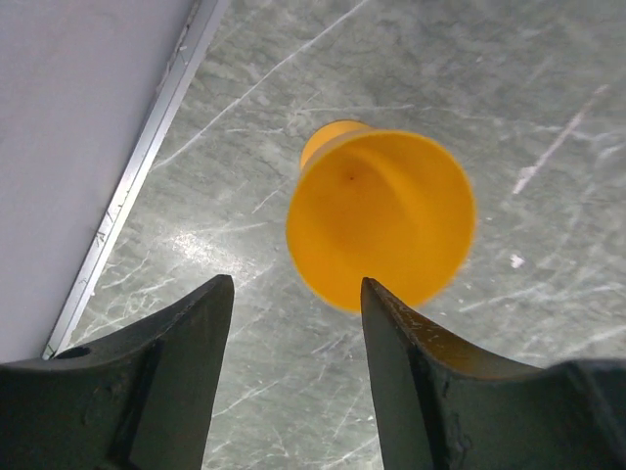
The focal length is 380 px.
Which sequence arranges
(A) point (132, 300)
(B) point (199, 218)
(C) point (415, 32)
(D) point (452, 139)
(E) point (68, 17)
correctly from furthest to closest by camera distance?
(A) point (132, 300) > (B) point (199, 218) > (D) point (452, 139) > (C) point (415, 32) > (E) point (68, 17)

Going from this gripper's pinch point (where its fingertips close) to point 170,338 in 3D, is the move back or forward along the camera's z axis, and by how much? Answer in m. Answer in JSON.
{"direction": "back", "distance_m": 0.064}

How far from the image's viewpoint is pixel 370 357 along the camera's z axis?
121 millimetres

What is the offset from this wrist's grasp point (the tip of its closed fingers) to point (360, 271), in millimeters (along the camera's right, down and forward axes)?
(24, -1, 53)

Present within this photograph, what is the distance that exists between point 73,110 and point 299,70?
0.160m

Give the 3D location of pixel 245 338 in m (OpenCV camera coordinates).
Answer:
(-0.066, 0.099, 0.376)

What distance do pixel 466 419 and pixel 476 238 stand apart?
31.7 cm

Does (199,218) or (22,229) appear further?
(199,218)

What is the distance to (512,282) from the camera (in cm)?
35.7

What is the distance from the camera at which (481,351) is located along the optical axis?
0.263 feet

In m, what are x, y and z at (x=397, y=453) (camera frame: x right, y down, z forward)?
(0.019, 0.049, 0.085)

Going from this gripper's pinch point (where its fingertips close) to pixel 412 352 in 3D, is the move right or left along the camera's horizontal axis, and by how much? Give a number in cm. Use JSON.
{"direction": "right", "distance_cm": 1.9}

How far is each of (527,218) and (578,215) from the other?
0.149 ft

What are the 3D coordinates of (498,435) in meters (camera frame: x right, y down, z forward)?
(0.023, 0.024, 0.047)

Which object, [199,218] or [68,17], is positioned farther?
[199,218]

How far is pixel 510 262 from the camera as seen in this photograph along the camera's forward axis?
13.81 inches

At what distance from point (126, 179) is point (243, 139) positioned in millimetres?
108

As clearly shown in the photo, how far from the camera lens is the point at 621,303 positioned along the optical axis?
1.201 feet

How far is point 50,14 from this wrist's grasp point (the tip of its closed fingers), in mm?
162

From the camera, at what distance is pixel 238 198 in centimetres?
32.9

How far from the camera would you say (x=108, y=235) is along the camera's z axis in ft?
1.121

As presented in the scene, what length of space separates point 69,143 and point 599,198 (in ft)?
1.349

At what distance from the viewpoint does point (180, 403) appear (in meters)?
0.091

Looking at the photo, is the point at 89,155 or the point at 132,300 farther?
the point at 132,300

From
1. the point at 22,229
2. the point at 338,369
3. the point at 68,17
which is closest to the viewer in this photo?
the point at 68,17

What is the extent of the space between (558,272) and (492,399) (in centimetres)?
37.4

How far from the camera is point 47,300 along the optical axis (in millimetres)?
319
